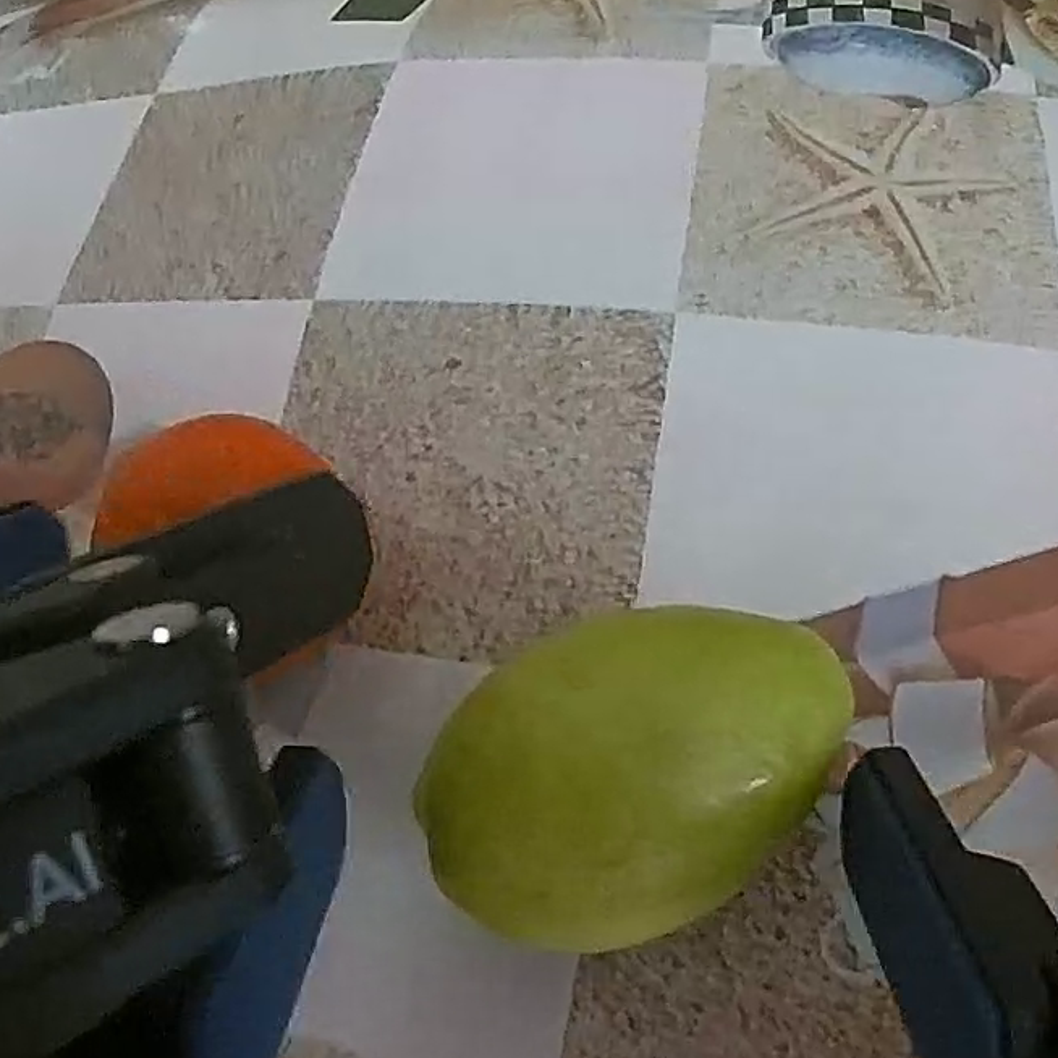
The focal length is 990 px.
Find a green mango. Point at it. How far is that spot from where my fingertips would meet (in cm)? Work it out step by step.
Where the fingertips would meet: at (592, 785), depth ≈ 12.9 cm
Green mango: at (620, 775), depth ≈ 10.5 cm
Forward = object depth − fingertip depth = 10.5 − 12.9 = -2.4 cm
Right of the fingertips ≈ 0.3 cm
Down from the fingertips ≈ -0.8 cm
Straight-line distance = √(forward² + right² + down²) = √((-2.4)² + 0.3² + (-0.8)²) = 2.5 cm
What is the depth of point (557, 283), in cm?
17.0
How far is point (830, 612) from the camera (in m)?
0.141
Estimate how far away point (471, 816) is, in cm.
10.8
